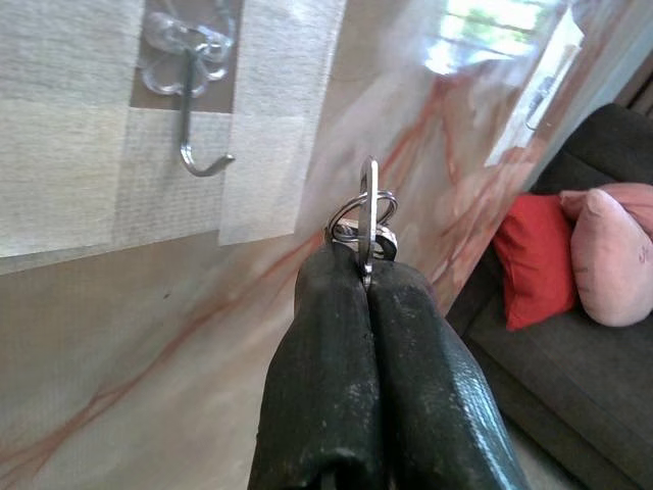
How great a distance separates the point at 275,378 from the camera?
2.45 inches

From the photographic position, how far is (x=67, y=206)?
7.7 centimetres

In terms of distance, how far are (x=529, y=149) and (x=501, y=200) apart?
5.4 cm

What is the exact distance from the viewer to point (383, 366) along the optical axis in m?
0.06

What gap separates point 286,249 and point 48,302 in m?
0.07

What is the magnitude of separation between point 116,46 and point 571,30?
28.7cm

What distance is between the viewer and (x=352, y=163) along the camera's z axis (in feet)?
0.48

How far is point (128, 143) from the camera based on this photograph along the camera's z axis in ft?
0.26

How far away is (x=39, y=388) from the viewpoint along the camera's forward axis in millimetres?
97

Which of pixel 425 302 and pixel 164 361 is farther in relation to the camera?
pixel 164 361

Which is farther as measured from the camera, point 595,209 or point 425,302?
point 595,209

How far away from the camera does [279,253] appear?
0.466 feet

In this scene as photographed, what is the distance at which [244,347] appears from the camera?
0.16 m

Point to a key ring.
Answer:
(366,219)

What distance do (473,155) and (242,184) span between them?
18.2cm

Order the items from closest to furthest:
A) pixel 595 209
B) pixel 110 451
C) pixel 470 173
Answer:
pixel 110 451
pixel 470 173
pixel 595 209

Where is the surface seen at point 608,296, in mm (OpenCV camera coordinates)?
(674, 126, 1002)

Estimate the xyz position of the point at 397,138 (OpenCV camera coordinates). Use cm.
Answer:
(2.6, -4.2, 16.3)
